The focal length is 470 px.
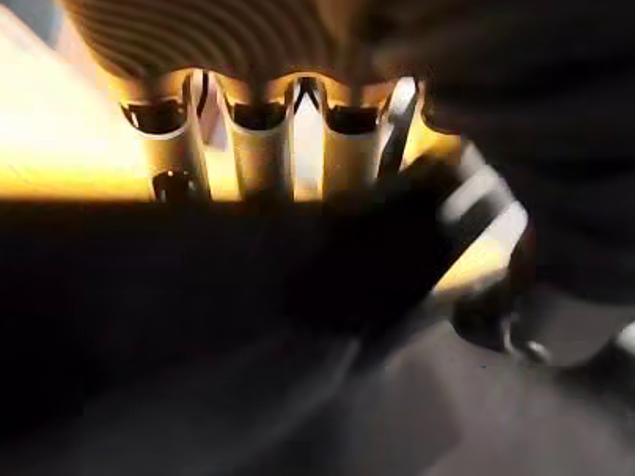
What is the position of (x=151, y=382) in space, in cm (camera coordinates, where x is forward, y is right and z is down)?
(11.9, -4.3, 3.8)

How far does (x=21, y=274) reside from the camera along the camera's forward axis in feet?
0.335

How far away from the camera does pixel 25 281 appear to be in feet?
0.337

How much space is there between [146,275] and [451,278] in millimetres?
93

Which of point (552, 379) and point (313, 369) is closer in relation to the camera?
point (313, 369)

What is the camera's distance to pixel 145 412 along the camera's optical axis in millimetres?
115

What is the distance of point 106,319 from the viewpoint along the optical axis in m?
0.112

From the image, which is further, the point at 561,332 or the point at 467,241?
the point at 467,241

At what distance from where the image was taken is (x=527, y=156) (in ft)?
0.258

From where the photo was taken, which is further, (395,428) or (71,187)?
(395,428)

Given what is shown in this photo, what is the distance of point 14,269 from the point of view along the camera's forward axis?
0.102 m

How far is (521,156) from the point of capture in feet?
0.259

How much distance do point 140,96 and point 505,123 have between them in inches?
3.05

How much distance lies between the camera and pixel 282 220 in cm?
12.5

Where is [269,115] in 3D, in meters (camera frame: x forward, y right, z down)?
(0.104, -0.010, -0.025)

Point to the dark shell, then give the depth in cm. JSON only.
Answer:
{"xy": [65, 305], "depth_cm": 10.6}

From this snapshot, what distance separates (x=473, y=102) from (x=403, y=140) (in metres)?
0.065

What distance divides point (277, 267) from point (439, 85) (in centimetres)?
7.5
